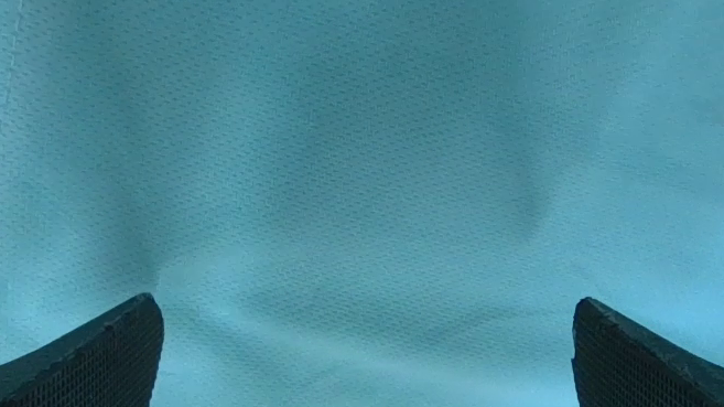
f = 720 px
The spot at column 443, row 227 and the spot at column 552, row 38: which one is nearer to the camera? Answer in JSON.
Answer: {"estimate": "spot at column 552, row 38"}
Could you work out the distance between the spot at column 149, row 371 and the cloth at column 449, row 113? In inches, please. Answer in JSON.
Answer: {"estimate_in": 3.1}
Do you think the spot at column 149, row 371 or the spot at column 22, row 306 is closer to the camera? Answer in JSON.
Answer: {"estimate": "spot at column 149, row 371"}
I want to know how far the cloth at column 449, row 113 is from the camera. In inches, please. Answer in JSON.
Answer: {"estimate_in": 5.7}
